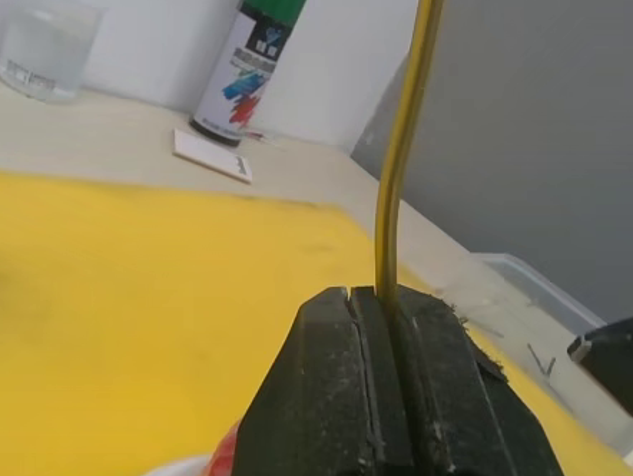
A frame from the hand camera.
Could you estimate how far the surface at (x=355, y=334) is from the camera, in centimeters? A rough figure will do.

roughly 7 cm

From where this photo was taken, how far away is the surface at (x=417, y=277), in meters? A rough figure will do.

roughly 0.55 m

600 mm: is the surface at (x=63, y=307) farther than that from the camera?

no

